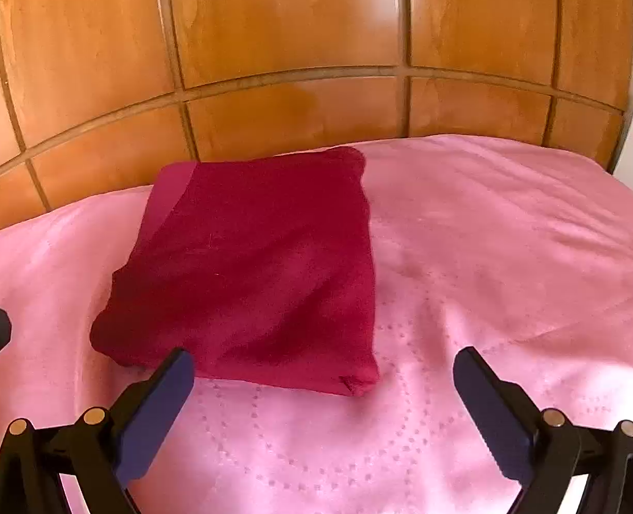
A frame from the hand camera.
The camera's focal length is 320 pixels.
If you stretched a string from the red garment near 250,274 straight to the pink bedspread near 503,279, how long would it be? [millimetres]
226
If you stretched a string from point 181,332 straight to the wooden headboard near 271,21, how long would it be? [millimetres]
480
If you stretched a string from point 288,486 straight to point 408,30, how long would it be? [millimetres]
620
If you stretched a string from point 553,347 straight to point 108,376, how long would it be? [millimetres]
365
If you stretched a string from point 116,387 straight to point 436,315, how long would it be? [millimetres]
264
Point 181,332: more than 400 mm from the lens or not? (Y/N)
N.
Give me the range from the camera to point 288,486. [millimetres]
148
